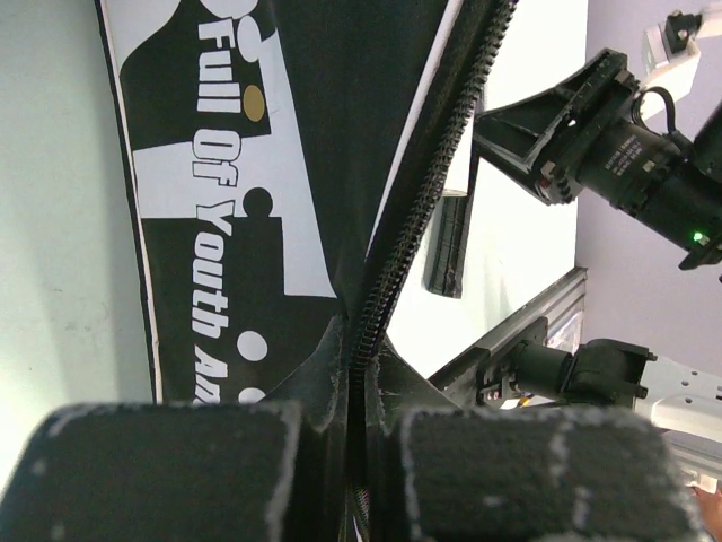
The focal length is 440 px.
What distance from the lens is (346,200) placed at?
0.427 ft

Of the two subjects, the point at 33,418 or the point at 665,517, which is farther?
the point at 33,418

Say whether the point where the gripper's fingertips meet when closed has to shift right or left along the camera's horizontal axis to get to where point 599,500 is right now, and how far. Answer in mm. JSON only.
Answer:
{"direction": "right", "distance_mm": 18}

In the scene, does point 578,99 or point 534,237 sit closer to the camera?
point 578,99

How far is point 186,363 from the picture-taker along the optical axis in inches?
7.46

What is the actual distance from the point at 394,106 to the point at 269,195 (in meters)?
0.061

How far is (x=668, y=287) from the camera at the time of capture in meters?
0.708

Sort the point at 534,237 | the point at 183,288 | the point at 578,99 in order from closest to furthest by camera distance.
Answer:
1. the point at 183,288
2. the point at 578,99
3. the point at 534,237

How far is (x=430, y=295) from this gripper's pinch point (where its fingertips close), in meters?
0.282

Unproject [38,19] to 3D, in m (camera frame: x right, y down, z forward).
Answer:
(-0.128, -0.099, 0.175)

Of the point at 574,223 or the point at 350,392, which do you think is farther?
the point at 574,223

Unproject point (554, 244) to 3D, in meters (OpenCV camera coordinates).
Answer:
(0.292, -0.041, 0.671)

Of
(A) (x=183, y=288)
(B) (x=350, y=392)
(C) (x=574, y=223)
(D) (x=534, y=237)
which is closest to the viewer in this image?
(B) (x=350, y=392)

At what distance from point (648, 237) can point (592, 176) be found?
465 mm

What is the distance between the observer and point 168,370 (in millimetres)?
199

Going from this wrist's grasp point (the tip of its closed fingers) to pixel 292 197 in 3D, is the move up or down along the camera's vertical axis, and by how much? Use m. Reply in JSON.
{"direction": "up", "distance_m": 0.043}

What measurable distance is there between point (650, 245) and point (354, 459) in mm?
771

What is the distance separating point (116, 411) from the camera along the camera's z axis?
0.114ft

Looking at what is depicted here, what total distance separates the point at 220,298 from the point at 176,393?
58 millimetres

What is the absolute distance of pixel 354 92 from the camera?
0.122 metres

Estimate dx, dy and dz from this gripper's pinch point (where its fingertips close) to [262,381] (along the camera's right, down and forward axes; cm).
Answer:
(-3.7, 2.4, 2.0)

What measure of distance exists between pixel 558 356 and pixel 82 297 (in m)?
0.497

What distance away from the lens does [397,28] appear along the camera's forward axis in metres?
0.106

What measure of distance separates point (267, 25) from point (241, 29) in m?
0.012

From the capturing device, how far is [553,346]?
707 millimetres

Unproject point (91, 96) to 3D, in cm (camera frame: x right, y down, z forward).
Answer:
(-11.7, -7.6, 19.1)

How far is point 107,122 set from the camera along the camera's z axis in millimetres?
197
